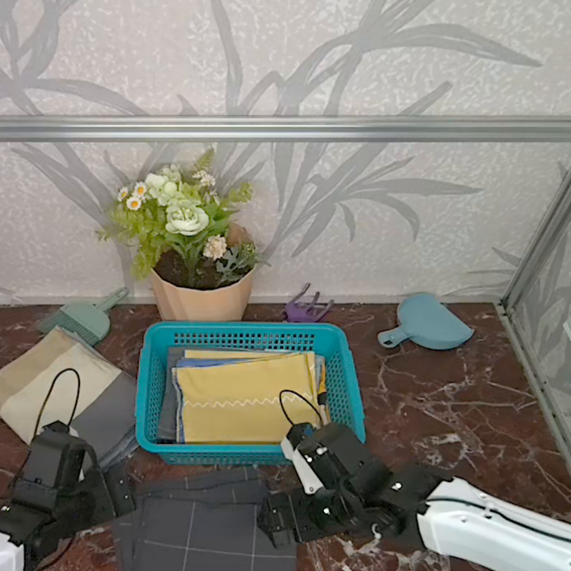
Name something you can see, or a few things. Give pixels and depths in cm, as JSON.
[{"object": "blue dustpan", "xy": [423, 319], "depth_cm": 120.2}, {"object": "artificial flowering plant", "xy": [175, 222], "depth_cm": 91.3}]
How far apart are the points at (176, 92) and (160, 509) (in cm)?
65.4
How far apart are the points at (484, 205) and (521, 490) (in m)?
0.519
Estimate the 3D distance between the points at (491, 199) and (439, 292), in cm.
23.9
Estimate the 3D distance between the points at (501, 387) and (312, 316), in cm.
37.4
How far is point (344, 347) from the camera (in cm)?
103.0
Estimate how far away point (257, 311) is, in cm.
122.1
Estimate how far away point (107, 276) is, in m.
1.226
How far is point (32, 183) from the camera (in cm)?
106.3
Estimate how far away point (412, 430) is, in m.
1.042
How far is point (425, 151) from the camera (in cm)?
102.9
